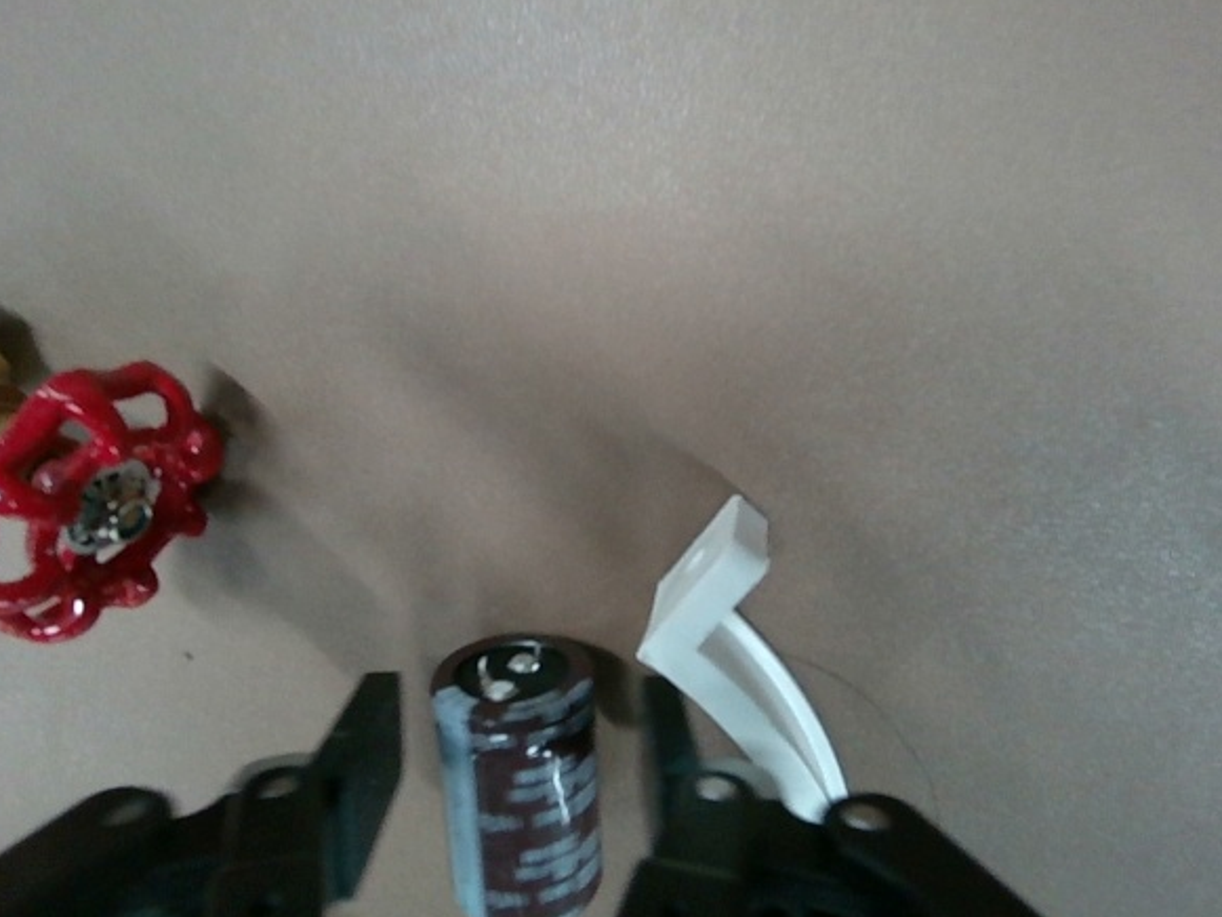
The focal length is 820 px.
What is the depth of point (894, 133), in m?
0.129
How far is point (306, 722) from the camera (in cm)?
17.8
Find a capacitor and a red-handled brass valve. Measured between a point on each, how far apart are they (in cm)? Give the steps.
Capacitor: at (512, 697), depth ≈ 14.0 cm
Red-handled brass valve: at (102, 491), depth ≈ 13.5 cm
Difference across the image ≈ 7.7 cm
Depth difference = 14.0 − 13.5 = 0.5 cm
Distance = √(difference across the image² + depth difference²) = √(7.7² + 0.5²) = 7.7 cm
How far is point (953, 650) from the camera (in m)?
0.148
